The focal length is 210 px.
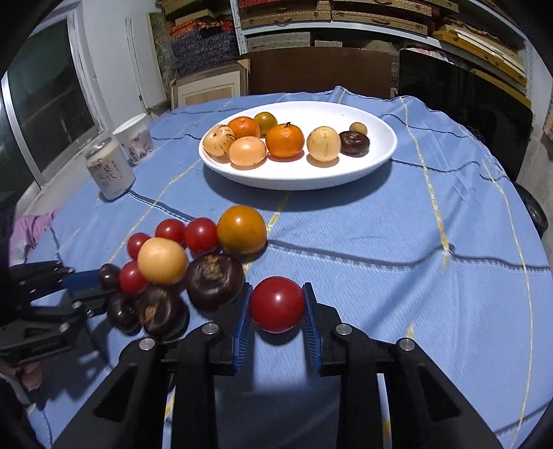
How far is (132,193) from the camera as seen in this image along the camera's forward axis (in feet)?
0.859

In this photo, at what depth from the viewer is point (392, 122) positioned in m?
0.310

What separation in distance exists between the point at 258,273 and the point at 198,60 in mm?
1679

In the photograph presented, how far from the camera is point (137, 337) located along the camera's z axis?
129 mm

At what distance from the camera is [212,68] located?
101.5 cm

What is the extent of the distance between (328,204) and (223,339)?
160 millimetres

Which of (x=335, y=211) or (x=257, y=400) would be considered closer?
(x=257, y=400)

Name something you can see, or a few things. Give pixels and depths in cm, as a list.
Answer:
- red cherry tomato [276,304]: 10.1 cm
- white oval plate [241,176]: 18.4 cm

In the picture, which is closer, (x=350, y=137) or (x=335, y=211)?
(x=335, y=211)

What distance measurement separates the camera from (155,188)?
10.15 inches

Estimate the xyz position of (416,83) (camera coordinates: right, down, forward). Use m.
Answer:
(0.706, -0.773, 0.697)

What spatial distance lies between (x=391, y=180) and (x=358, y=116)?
0.144 m

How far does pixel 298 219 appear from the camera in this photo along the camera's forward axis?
0.190m

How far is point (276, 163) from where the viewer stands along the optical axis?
241 millimetres

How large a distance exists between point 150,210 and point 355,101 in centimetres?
47.3

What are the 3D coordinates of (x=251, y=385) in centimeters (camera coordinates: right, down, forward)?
(-1.7, 9.3, 10.7)

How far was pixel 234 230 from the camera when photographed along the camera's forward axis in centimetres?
15.0

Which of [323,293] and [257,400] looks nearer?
[257,400]
